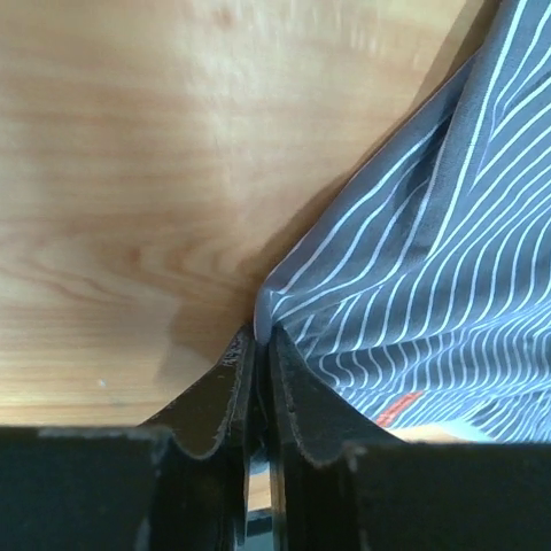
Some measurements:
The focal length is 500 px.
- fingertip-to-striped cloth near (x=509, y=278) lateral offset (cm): right by 8.8
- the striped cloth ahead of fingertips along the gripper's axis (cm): 3.2
